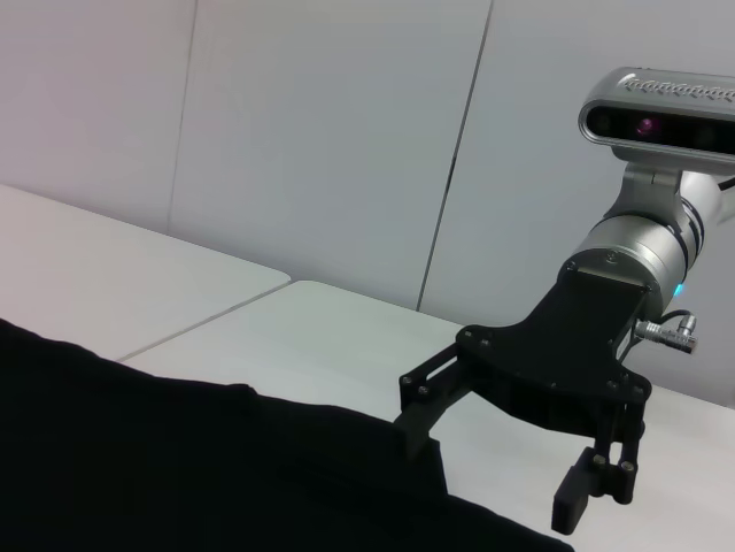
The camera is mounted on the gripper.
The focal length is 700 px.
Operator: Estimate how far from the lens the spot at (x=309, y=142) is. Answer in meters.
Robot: The camera is 0.890 m from the spot at (x=309, y=142).
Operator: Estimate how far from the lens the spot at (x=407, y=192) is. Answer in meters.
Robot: The camera is 0.866 m from the spot at (x=407, y=192).
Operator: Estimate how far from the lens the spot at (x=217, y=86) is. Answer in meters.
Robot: The camera is 0.911 m from the spot at (x=217, y=86).
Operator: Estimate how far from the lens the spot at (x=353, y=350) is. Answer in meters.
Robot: The camera is 0.710 m from the spot at (x=353, y=350).
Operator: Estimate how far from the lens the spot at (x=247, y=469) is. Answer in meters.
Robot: The camera is 0.456 m from the spot at (x=247, y=469).
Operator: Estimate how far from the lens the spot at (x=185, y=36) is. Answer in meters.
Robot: The camera is 0.907 m from the spot at (x=185, y=36).
